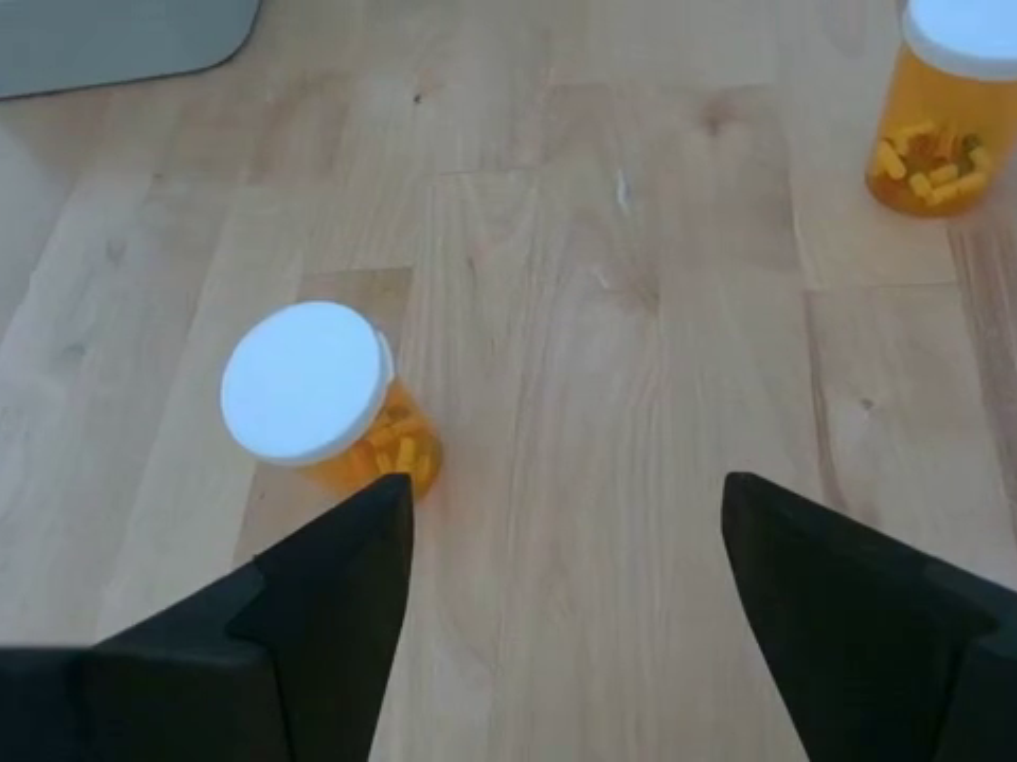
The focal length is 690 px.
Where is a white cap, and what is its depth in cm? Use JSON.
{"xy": [308, 373], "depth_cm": 17.5}
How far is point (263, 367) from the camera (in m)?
0.180
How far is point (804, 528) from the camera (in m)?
0.083
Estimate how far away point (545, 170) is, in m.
0.274
